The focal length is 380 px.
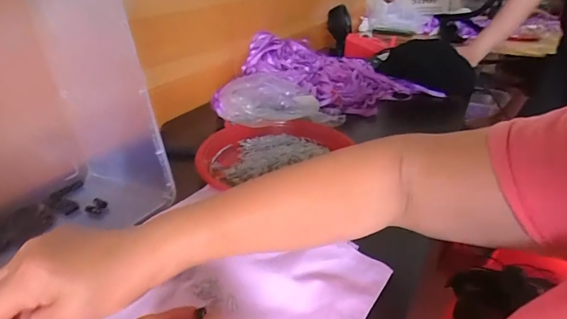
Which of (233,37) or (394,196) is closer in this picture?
(394,196)

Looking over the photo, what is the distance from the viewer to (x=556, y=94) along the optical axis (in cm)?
137.4

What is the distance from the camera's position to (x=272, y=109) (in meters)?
0.662

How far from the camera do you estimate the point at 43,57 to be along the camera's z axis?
1.530ft

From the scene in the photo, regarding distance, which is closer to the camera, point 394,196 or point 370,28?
point 394,196

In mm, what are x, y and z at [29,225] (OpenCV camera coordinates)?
(-292, 76, 433)

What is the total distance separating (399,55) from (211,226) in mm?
846

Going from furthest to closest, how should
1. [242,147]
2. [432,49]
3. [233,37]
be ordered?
[432,49]
[233,37]
[242,147]

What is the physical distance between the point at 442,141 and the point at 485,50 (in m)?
0.928

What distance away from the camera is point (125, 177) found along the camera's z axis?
0.499 metres

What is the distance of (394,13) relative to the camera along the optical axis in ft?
5.284

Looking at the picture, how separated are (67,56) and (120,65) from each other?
0.241ft

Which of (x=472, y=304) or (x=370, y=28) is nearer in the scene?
(x=472, y=304)

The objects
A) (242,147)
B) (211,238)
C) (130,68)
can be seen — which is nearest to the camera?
(211,238)

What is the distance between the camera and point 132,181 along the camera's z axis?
0.494 meters

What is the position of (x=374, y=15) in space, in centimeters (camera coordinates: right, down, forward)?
(40.0, -63.2, 164.5)

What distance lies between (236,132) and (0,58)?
0.332 meters

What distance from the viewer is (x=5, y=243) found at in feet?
1.362

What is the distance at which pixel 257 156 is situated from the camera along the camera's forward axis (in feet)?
1.870

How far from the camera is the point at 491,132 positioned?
295mm

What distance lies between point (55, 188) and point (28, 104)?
11.8 cm

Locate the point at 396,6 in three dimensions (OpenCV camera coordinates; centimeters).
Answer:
(49.1, -66.4, 162.9)

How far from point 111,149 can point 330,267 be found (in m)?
0.333
